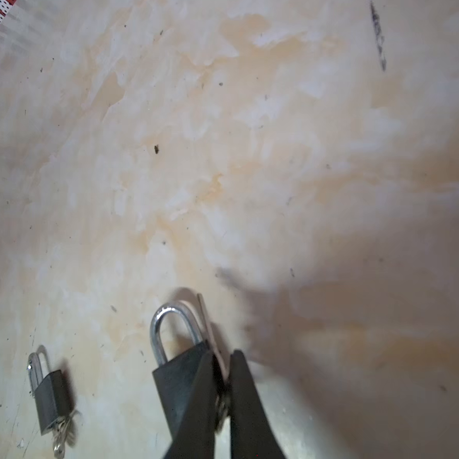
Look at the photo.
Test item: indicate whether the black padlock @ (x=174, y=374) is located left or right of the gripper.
left
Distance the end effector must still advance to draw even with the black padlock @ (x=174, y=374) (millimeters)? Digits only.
12
